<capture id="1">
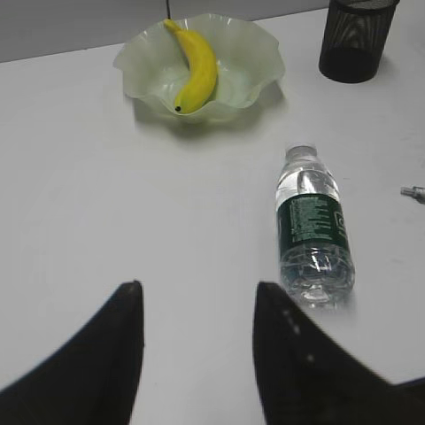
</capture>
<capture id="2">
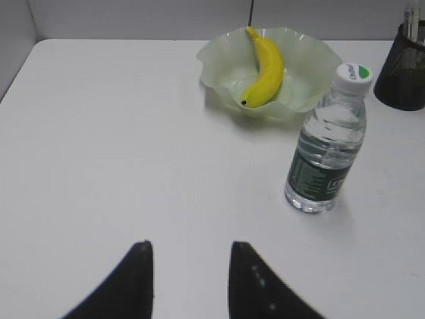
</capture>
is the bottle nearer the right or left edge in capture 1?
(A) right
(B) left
A
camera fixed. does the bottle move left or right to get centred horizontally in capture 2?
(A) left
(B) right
A
